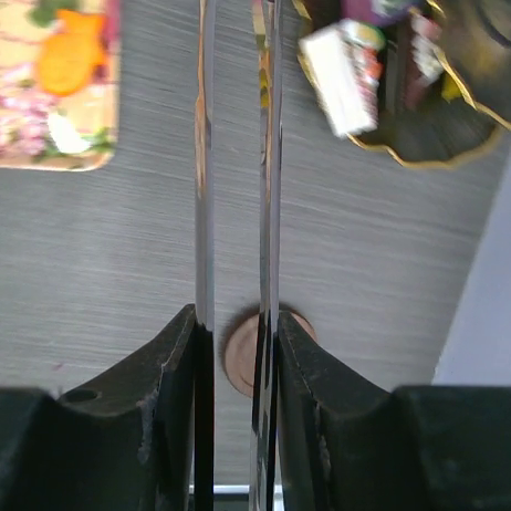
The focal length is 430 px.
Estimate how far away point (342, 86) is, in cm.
30.4
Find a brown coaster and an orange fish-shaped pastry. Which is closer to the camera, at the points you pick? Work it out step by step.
Brown coaster: pixel (239, 351), depth ≈ 38.4 cm
Orange fish-shaped pastry: pixel (70, 58), depth ≈ 29.1 cm
Comparison: 29.1 < 38.4
Closer: orange fish-shaped pastry
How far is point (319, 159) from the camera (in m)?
0.375
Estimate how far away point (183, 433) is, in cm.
9.2
